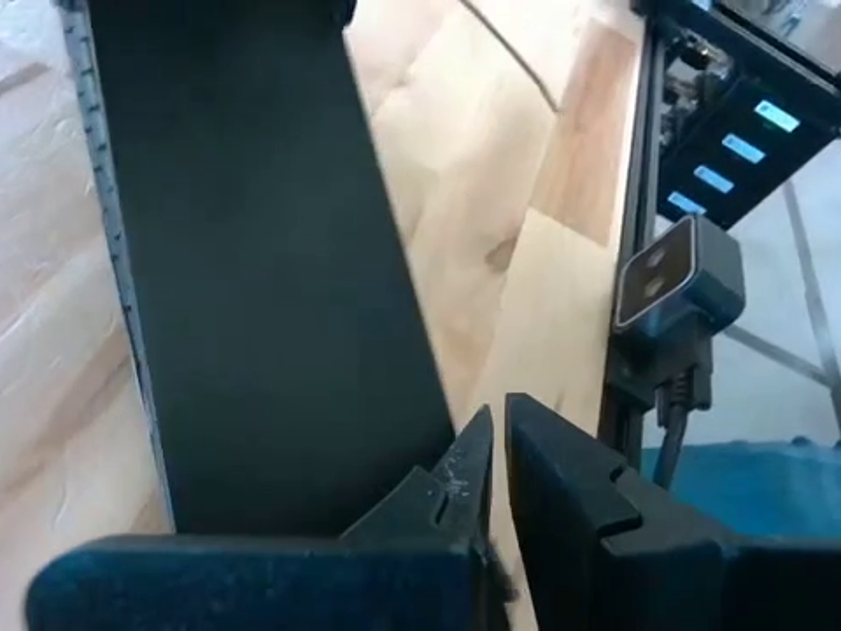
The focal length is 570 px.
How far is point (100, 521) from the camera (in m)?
0.141
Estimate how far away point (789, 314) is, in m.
2.004
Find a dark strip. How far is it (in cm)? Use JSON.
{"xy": [817, 309], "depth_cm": 210.5}
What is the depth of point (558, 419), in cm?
9.2
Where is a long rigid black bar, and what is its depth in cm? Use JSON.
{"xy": [288, 360], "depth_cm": 9.4}
